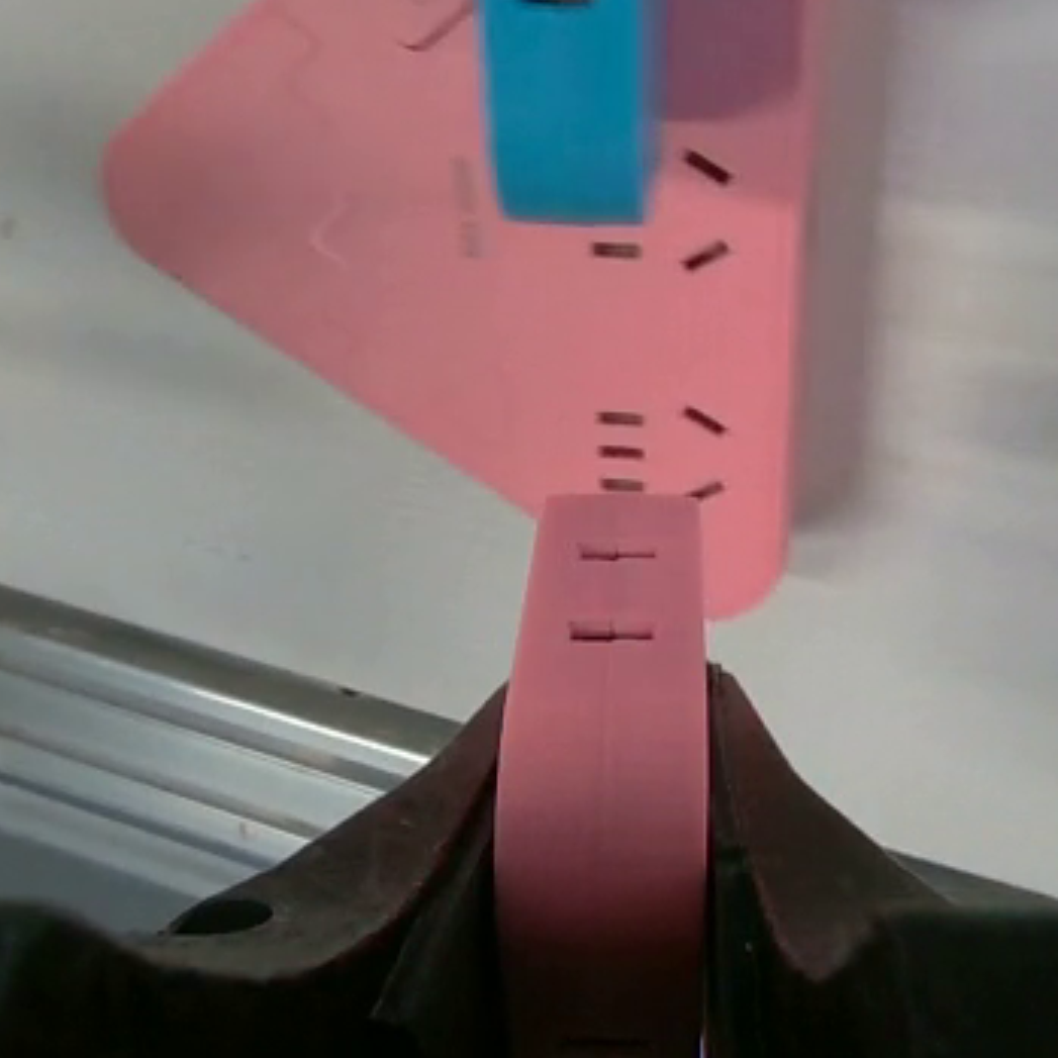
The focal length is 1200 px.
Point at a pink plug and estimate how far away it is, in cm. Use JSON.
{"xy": [613, 601], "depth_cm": 10.6}
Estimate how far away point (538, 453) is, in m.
0.208
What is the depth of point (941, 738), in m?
0.255
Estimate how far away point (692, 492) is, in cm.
20.7
